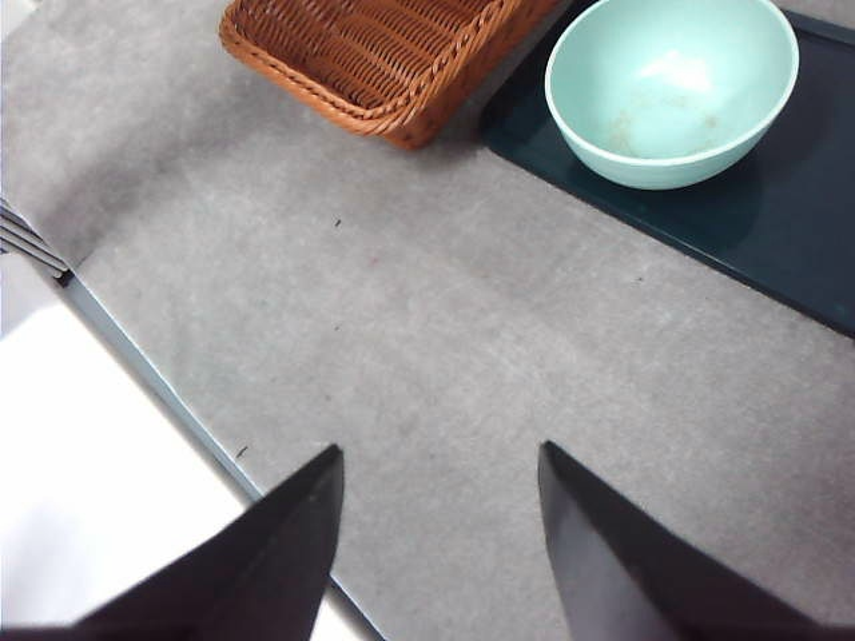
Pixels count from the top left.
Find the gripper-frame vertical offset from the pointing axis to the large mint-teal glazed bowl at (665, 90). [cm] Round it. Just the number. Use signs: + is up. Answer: 7
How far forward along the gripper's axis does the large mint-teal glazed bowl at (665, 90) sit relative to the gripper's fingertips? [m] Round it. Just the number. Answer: 0.28
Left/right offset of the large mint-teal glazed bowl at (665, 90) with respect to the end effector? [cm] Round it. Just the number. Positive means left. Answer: -14
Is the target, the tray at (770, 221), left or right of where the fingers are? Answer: right
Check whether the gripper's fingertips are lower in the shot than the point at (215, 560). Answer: no
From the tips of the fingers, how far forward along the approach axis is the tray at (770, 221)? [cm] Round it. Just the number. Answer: 21
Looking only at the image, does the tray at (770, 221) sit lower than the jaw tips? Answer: no
